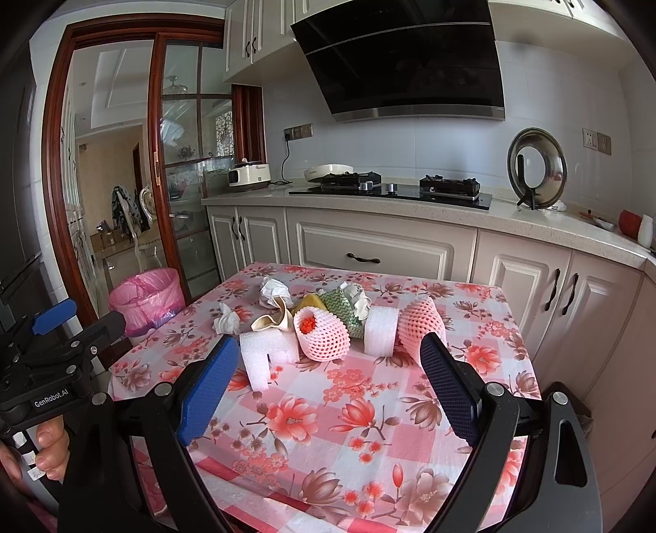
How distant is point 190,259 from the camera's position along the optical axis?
1594 mm

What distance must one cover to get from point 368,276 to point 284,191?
682 mm

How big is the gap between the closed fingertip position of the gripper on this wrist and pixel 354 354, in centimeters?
31.3

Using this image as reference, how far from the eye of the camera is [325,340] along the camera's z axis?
1.219 feet

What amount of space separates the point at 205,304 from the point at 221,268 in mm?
1041

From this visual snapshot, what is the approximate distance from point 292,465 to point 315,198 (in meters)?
0.786

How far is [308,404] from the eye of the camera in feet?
1.074

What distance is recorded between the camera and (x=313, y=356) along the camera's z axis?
1.264 feet

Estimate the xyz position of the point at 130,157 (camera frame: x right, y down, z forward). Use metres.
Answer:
(-4.404, -2.509, 3.835)

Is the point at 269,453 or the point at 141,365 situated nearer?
the point at 269,453

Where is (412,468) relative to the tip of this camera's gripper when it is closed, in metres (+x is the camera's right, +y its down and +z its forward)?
(0.095, 0.197, 0.090)

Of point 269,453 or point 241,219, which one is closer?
point 269,453

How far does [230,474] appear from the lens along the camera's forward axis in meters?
0.217

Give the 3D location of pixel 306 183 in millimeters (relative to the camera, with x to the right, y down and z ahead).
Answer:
(-143, -511, 1412)

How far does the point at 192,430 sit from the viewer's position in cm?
6.5

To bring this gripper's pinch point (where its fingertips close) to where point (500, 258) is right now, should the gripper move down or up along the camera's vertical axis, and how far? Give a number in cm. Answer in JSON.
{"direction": "up", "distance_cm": 6.9}

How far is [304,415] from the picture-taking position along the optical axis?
30.9 centimetres

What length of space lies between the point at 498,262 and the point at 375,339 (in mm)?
448

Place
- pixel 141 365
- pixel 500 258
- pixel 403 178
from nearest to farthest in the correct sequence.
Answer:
pixel 141 365 → pixel 500 258 → pixel 403 178

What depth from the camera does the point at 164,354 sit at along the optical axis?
1.371 feet

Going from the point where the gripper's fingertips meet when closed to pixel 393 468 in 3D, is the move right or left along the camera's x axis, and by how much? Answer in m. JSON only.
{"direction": "right", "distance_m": 0.073}

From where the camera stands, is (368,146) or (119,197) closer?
(368,146)

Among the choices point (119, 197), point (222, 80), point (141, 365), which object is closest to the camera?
point (141, 365)

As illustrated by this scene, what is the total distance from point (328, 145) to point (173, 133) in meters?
1.031

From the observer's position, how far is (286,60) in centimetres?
105.6

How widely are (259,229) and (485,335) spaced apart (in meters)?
1.025

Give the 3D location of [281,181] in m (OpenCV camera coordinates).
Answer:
(-0.340, -0.619, 1.659)
